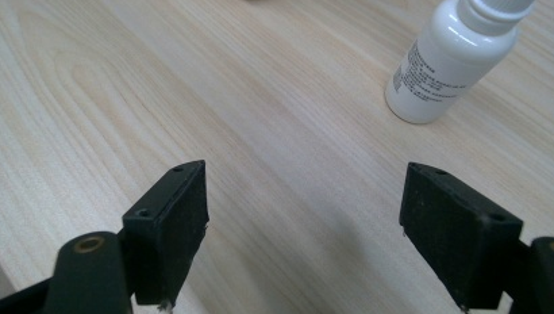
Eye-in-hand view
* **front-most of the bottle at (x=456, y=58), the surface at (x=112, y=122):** the bottle at (x=456, y=58)
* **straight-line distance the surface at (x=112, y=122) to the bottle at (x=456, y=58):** 14.9 cm
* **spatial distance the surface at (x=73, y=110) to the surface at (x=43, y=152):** 2.4 cm
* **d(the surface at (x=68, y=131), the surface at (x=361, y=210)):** 14.1 cm
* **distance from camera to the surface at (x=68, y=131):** 13.7 cm
